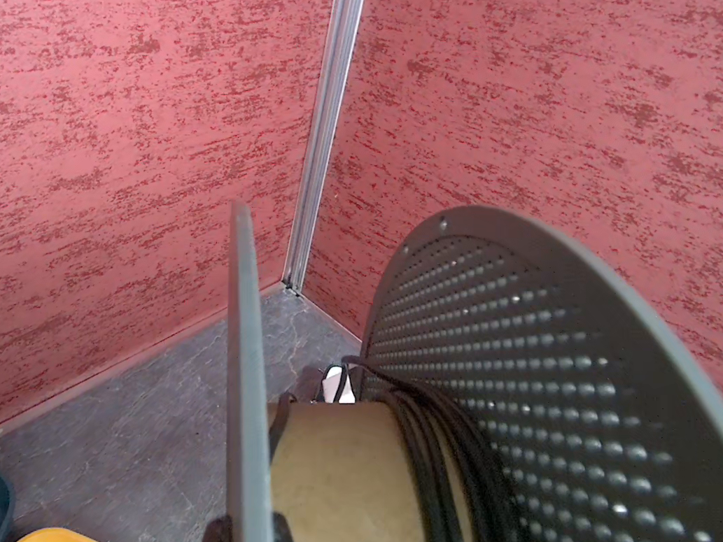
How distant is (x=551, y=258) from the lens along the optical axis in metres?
0.11

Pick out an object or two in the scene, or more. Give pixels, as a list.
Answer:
- black cord (450, 512)

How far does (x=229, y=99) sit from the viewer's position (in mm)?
658

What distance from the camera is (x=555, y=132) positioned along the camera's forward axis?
0.68 metres

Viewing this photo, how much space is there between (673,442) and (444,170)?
71.6cm

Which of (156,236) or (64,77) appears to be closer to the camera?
(64,77)

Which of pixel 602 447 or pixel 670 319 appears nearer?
pixel 602 447

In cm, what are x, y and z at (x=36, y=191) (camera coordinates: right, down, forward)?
(-37.2, -8.6, 47.3)

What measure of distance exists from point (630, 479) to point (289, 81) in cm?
74.8

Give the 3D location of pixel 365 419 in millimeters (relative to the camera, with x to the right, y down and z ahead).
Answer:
(0, 37, 130)

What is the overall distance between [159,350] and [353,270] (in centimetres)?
39.5

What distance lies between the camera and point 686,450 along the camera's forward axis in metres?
0.08

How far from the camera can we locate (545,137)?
68.5cm

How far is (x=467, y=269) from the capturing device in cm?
13.8

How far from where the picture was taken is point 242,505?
0.07m

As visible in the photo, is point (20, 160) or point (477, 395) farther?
point (20, 160)

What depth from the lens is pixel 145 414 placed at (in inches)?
25.76

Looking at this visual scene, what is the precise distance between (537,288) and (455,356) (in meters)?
0.04
